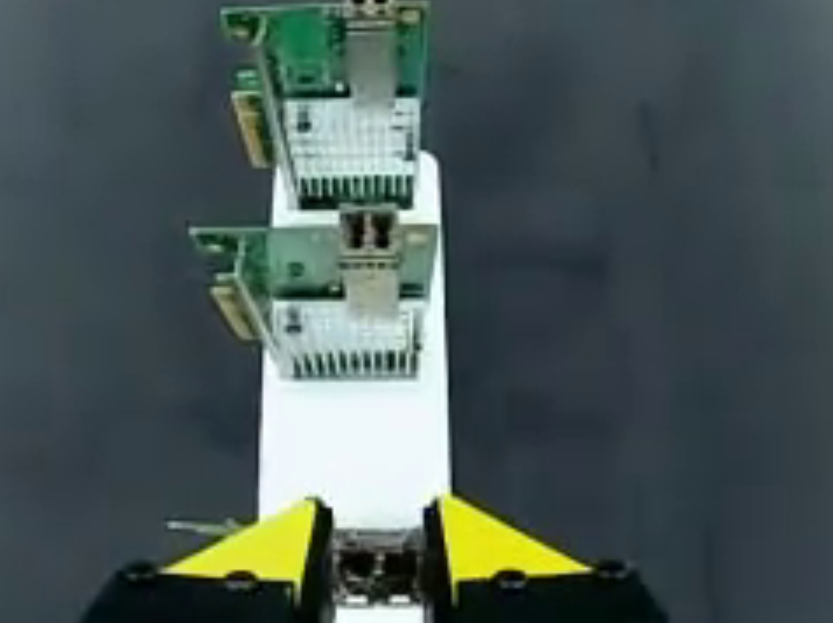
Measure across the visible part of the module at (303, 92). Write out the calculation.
Physical size ≈ 6.7 cm
Edge pixels: (233, 97), (425, 86)
Size in pixels = √((425 − 233)² + (97 − 86)²) = 192 px
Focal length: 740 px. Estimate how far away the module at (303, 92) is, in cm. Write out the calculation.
Distance = focal length × physical size ÷ size in pixels = 740 × 6.7 ÷ 192 = 25.8 cm
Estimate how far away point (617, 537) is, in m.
0.28
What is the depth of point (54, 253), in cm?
34.5
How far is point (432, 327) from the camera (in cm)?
32.5
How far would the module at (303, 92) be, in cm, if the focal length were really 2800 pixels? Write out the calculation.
Distance = focal length × physical size ÷ size in pixels = 2800 × 6.7 ÷ 192 = 97.7 cm
